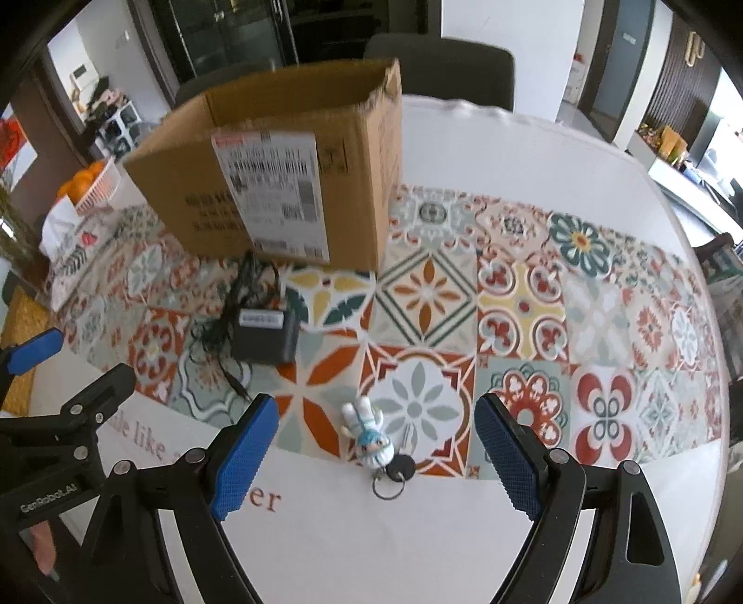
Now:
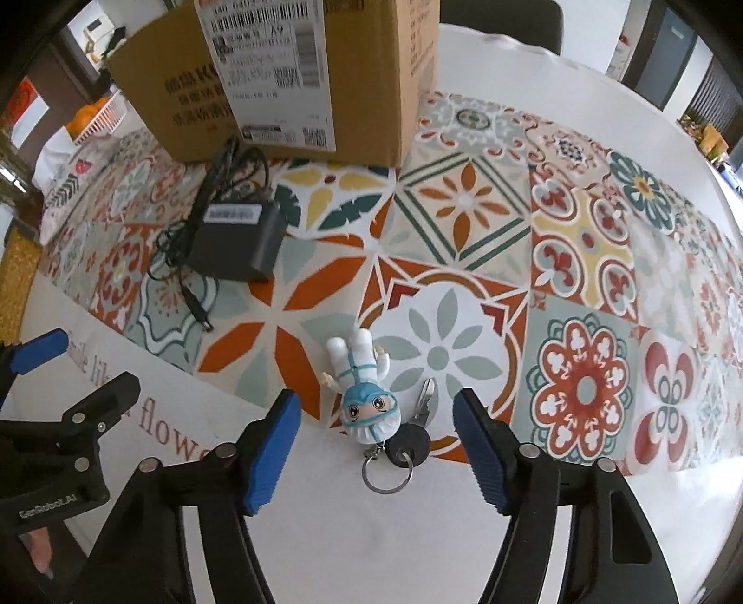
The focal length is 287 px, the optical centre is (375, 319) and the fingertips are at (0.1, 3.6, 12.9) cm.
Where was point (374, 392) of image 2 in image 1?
[376, 435]
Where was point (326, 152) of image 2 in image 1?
[322, 262]
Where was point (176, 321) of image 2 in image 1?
[219, 395]
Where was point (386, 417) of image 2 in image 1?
[385, 450]
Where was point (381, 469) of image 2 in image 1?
[384, 485]
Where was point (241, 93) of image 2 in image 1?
[254, 217]
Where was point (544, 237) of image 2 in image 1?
[487, 312]
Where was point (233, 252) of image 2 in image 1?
[266, 347]
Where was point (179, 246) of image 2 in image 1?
[216, 338]
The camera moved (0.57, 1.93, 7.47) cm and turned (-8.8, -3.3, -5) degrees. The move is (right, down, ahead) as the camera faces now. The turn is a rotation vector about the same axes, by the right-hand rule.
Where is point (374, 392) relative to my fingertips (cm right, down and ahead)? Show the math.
Same point in image 1: (376, 435)
Lens distortion: too large to triangulate
Depth ≈ 11.5 cm
Right of the camera = (x - centre x) × depth / focal length = (374 - 375) × 11.5 / 287 = 0.0 cm
Down from the camera = (y - centre y) × depth / focal length = (392 - 319) × 11.5 / 287 = 2.9 cm
Offset = (right, down, depth) - fingertips = (0.0, 2.9, 11.5) - (0.1, 3.6, 12.9) = (-0.1, -0.7, -1.4) cm
Between the fingers? maybe
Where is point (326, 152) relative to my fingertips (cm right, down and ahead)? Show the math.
Same point in image 1: (322, 262)
Lens distortion: too large to triangulate
Depth ≈ 16.7 cm
Right of the camera ≈ -3.3 cm
Down from the camera ≈ -11.2 cm
Offset = (right, down, depth) - fingertips = (-3.3, -11.2, 16.7) - (0.1, 3.6, 12.9) = (-3.4, -14.8, 3.8) cm
Between the fingers? no
